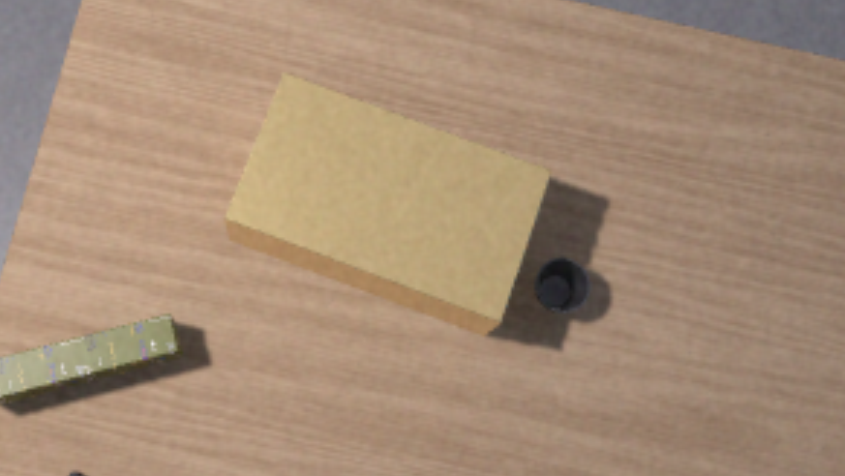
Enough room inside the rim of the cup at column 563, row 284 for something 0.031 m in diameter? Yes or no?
Yes
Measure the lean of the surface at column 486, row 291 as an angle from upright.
90 degrees
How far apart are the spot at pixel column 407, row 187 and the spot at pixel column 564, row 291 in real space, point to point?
0.194 m
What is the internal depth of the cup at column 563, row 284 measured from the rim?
0.037 m
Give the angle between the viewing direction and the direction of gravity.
12 degrees
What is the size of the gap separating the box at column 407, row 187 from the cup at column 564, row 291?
0.023 m
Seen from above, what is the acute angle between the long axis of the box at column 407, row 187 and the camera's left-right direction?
20 degrees
